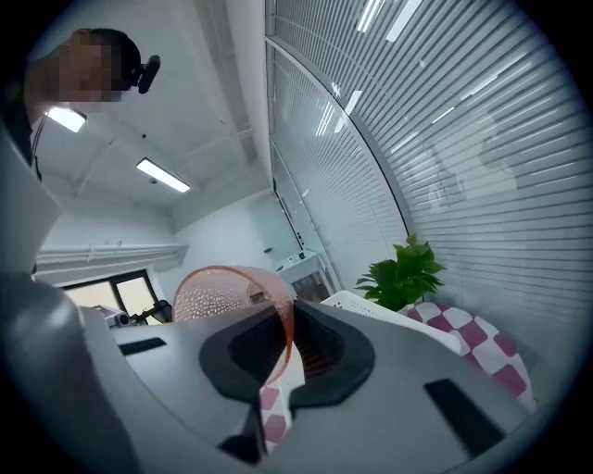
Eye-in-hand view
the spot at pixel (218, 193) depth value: 3.32 meters
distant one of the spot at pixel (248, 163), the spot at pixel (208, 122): the spot at pixel (248, 163)
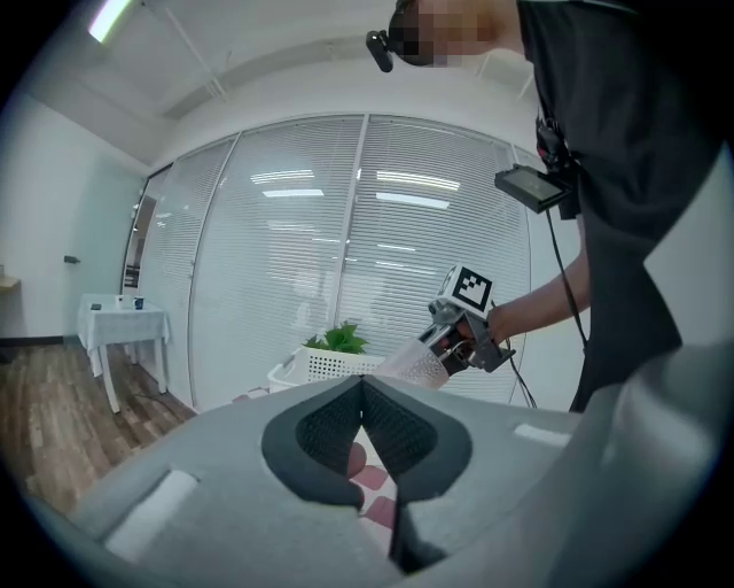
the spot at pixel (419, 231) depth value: 0.88 meters
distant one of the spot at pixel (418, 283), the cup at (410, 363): the spot at pixel (418, 283)
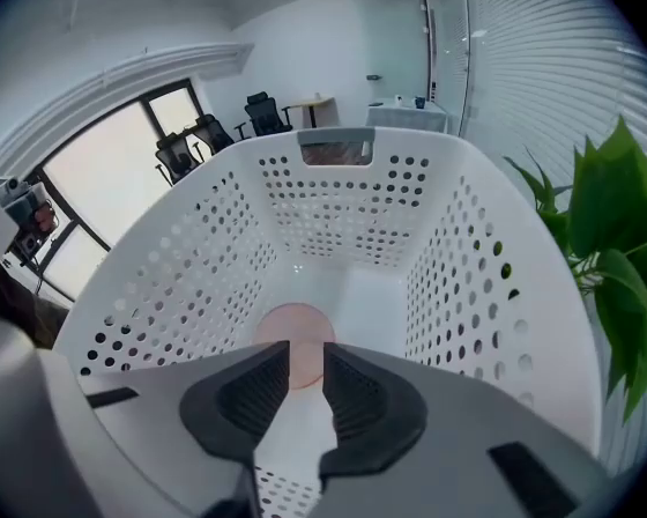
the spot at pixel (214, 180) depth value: 0.16 meters
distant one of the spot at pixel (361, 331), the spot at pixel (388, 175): the spot at pixel (361, 331)
